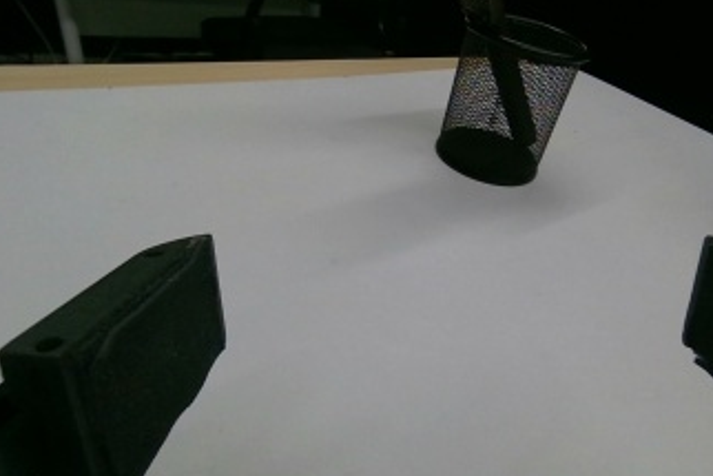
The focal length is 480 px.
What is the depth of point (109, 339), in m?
0.061
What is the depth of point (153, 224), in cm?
23.9
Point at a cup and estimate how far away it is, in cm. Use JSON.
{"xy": [508, 96], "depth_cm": 31.7}
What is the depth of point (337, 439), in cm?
17.3
